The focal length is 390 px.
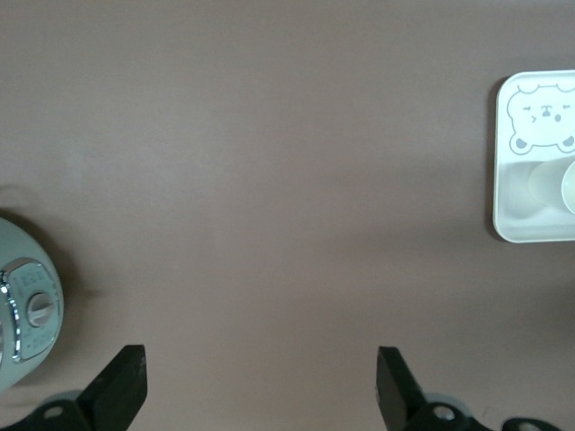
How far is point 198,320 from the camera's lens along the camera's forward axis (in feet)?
1.824

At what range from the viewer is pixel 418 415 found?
0.111 meters

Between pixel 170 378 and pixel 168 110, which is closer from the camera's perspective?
pixel 168 110

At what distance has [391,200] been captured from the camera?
532 mm

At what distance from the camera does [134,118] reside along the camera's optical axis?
1.708 feet

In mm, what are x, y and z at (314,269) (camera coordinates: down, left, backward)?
(74, -38, -545)

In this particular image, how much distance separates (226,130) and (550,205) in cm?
42.1

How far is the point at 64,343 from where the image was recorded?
56.2 centimetres

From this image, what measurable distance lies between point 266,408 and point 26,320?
1.110ft

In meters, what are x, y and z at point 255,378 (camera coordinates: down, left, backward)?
(0.237, 0.047, -0.567)

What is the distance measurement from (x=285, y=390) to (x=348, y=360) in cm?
10.2

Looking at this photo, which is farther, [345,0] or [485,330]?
[485,330]

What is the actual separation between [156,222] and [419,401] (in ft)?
1.570

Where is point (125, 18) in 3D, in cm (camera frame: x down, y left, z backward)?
(-25.4, 20.9, -50.5)

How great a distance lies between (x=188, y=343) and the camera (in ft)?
1.839

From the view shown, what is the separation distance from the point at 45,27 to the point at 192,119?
0.222 metres

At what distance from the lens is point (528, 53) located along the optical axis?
0.506 meters

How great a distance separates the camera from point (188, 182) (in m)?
0.531

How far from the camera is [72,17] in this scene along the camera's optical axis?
50.5cm

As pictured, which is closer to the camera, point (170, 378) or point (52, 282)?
point (52, 282)

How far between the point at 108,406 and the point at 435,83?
0.519m
